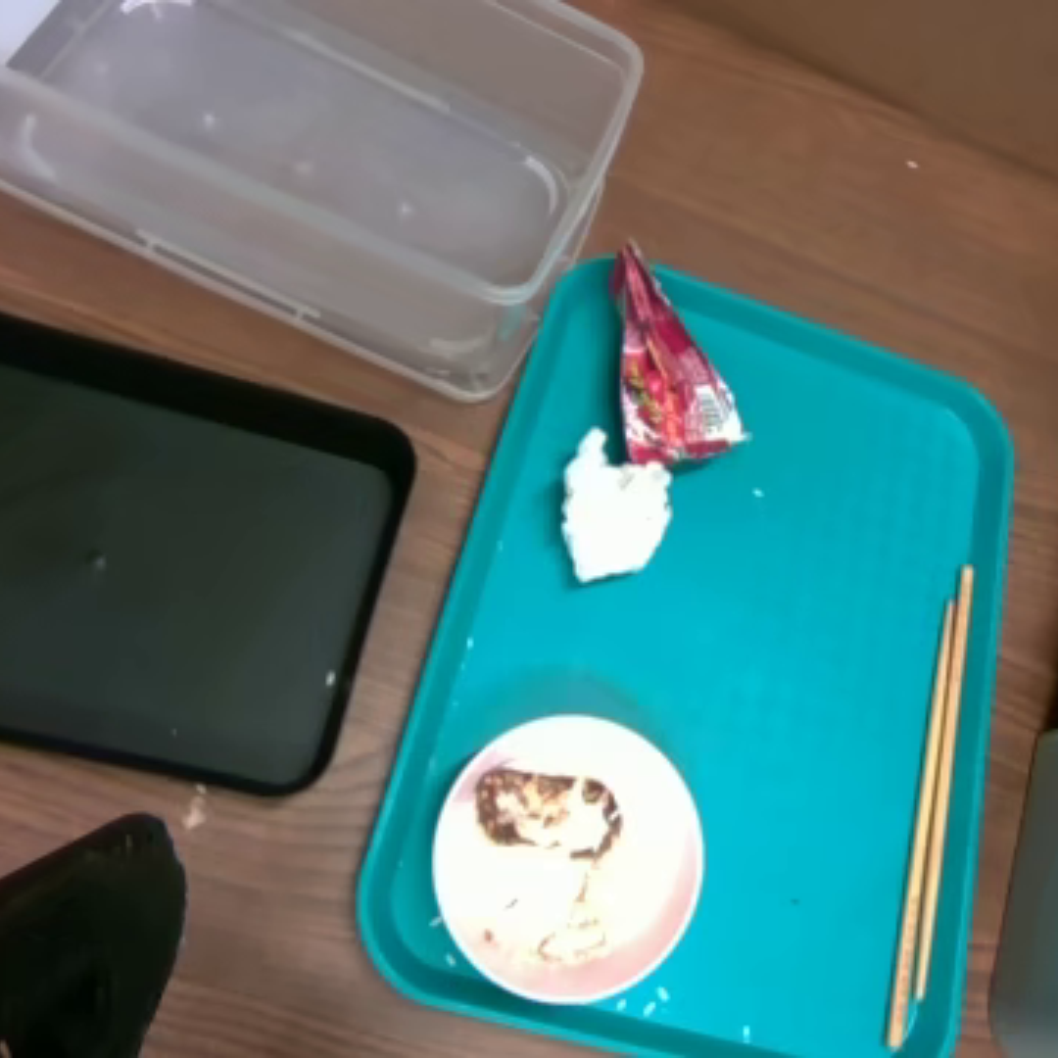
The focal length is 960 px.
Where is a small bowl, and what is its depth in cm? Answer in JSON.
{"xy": [589, 747], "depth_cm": 46.8}
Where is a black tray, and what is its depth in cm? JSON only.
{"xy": [45, 533], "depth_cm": 44.6}
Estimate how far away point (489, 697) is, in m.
0.48
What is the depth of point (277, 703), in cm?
45.1
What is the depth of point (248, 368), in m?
0.50
